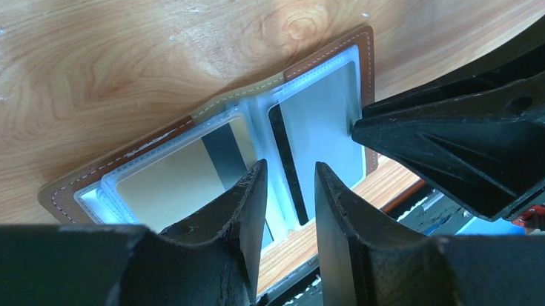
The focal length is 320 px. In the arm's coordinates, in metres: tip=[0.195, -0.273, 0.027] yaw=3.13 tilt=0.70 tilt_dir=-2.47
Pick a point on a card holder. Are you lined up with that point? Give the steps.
Card holder: pixel (282, 121)
Going straight down, the gripper lands at: (277, 157)
Gap right in the image ≈ 0.003 m
Gap up in the image ≈ 0.019 m
Image right, in the arm's axes = (cos(yaw), sin(yaw)) = (cos(3.13), sin(3.13)) = (-1.000, 0.012)
Image up, in the arm's axes = (-sin(yaw), cos(yaw)) = (-0.012, -1.000)
Move = gap right × image right + gap up × image up = 0.003 × (-1.000, 0.012) + 0.019 × (-0.012, -1.000) = (-0.003, -0.019) m
Goal = tip + move = (0.195, -0.273) + (-0.003, -0.019) = (0.192, -0.292) m
Length of the move = √((-0.003)² + (-0.019)²) = 0.019 m
Lined up (within 0.02 m)? 0.019 < 0.02, so yes
